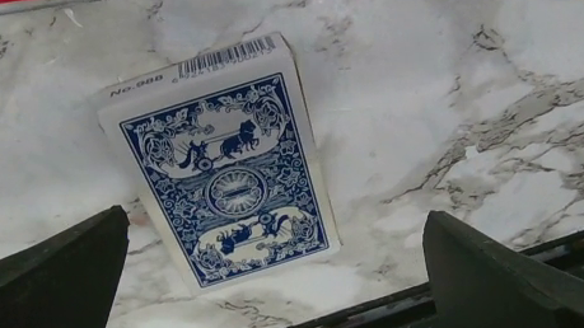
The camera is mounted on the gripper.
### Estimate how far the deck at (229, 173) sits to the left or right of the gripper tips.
0.017 m left

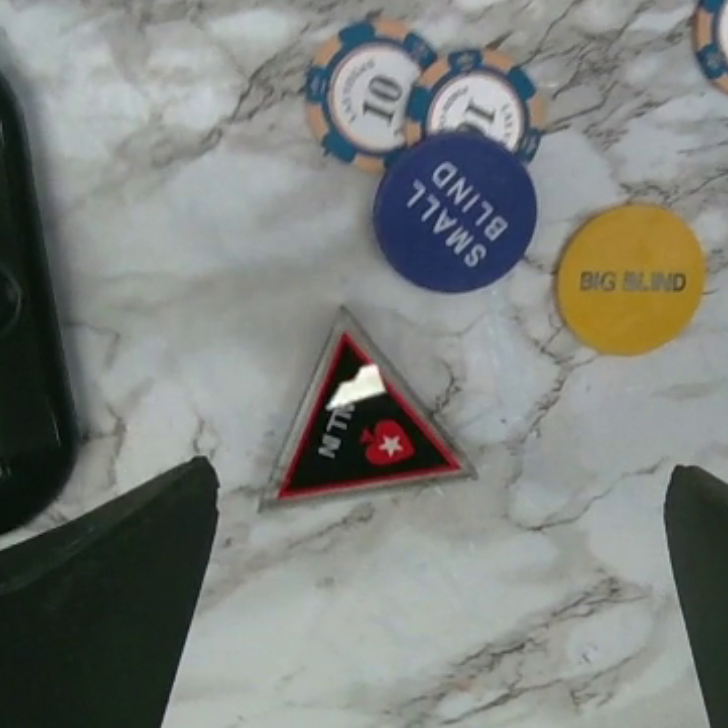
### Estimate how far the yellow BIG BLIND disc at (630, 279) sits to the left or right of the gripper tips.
0.055 m right

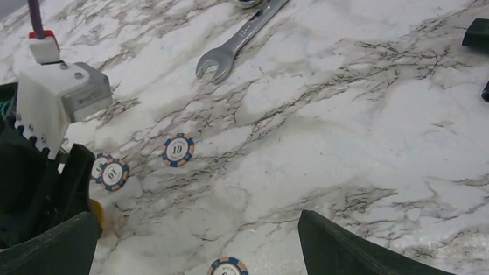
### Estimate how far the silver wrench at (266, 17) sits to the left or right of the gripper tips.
0.071 m right

